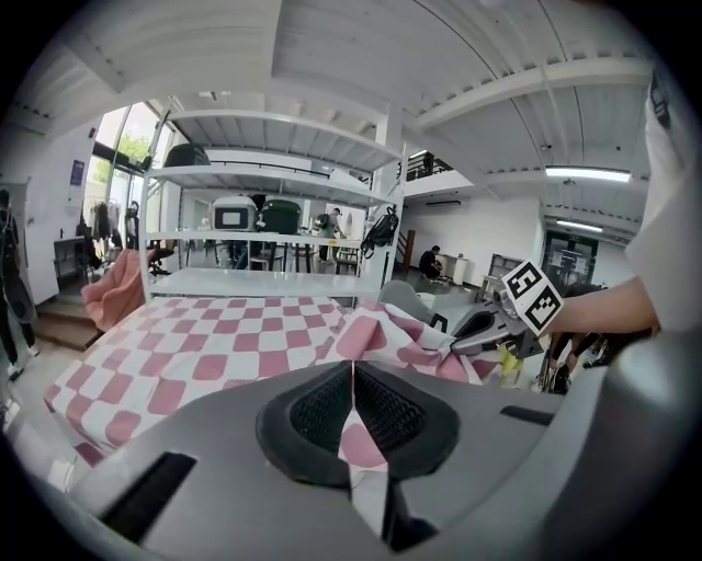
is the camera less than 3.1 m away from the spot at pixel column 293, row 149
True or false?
true
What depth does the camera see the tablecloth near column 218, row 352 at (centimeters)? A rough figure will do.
Somewhere near 32 cm.
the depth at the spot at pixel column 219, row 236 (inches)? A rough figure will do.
I'd estimate 35 in.
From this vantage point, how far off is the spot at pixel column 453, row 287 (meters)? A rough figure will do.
Estimated at 3.72 m.
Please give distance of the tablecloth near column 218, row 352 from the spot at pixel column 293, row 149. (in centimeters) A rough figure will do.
About 176 cm.
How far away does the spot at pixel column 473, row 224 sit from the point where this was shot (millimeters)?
The depth is 3883 mm.
